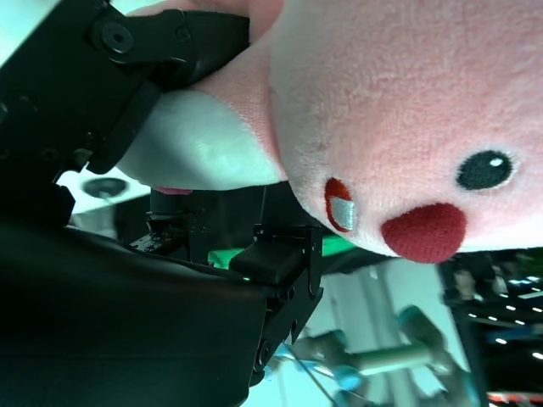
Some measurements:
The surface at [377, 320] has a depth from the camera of 1.61 meters.
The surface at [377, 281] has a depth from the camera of 1.63 meters.
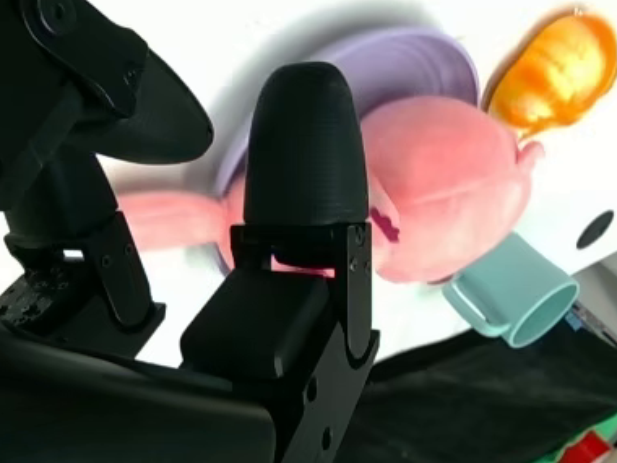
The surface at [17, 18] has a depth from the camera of 0.08 meters.
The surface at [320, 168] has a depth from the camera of 0.13 meters.
